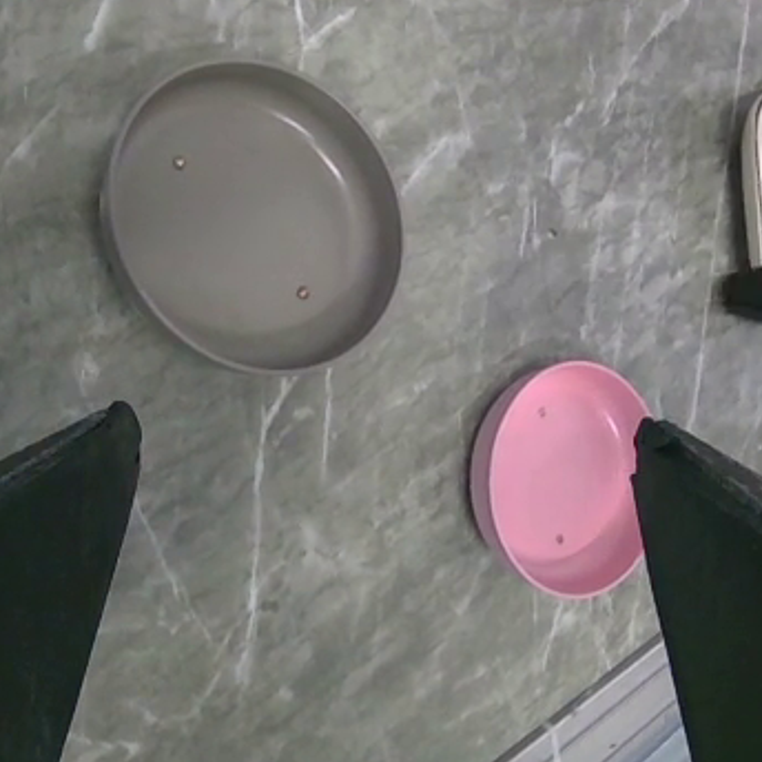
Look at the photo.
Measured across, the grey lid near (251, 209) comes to 11.5 centimetres.
